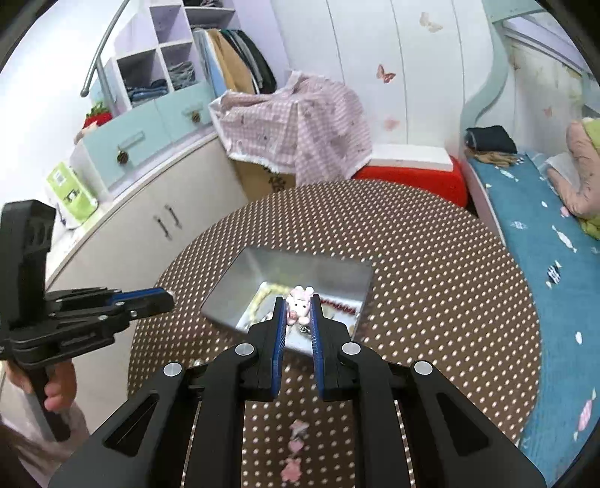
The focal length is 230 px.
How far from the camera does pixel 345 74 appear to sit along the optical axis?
46.08 inches

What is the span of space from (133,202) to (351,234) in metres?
0.787

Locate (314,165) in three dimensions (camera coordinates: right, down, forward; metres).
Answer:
(0.079, -0.346, 0.910)

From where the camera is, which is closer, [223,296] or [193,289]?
[223,296]

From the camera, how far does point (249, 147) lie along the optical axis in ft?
3.286

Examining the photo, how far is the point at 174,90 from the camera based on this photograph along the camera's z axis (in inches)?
32.29

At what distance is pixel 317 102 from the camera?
87.7cm

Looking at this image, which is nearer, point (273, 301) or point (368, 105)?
point (273, 301)

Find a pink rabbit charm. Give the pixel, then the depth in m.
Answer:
(299, 307), 0.138 m

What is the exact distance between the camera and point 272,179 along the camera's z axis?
1118mm

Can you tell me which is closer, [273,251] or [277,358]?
[277,358]

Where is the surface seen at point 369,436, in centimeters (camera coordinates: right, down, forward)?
(1.7, 4.4, 4.0)

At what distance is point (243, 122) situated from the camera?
922 mm

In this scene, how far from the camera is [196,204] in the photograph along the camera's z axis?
38.33 inches

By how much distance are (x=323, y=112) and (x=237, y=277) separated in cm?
95.2

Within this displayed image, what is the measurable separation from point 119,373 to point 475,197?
1.836 m

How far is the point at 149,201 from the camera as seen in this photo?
29.90 inches

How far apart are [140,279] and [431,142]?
5.963ft
